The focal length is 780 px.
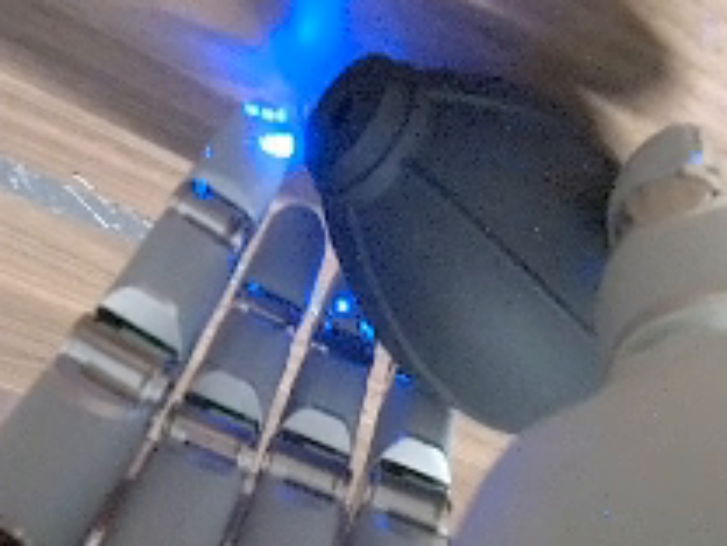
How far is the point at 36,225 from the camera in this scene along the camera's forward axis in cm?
24.6

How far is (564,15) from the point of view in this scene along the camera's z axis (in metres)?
0.137

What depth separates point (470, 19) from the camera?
0.143 meters

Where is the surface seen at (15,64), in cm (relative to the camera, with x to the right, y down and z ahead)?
(-7.7, -4.1, 18.1)

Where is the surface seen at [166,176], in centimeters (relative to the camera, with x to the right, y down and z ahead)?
(-5.1, -2.1, 20.6)

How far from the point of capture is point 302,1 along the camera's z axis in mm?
149

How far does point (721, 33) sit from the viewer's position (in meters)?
0.136

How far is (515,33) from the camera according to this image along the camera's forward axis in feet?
0.470

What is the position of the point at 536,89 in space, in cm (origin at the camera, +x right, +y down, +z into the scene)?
(3.1, -3.0, 15.5)

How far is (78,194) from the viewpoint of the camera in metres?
0.224

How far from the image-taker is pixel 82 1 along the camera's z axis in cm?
16.1

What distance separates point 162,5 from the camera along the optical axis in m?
0.157
